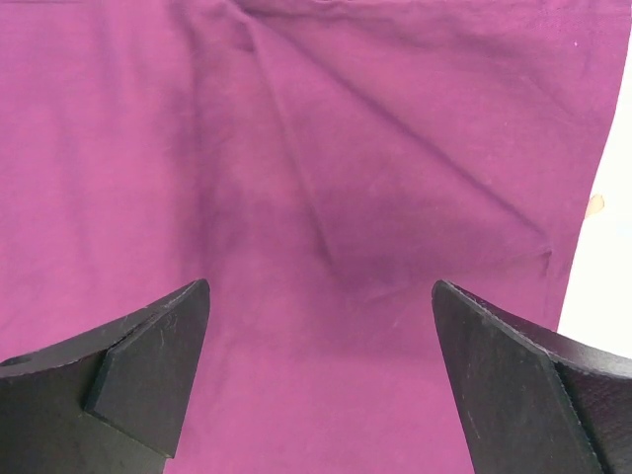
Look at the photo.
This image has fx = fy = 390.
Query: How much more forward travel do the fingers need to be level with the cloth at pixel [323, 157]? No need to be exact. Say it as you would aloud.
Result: Eight centimetres.
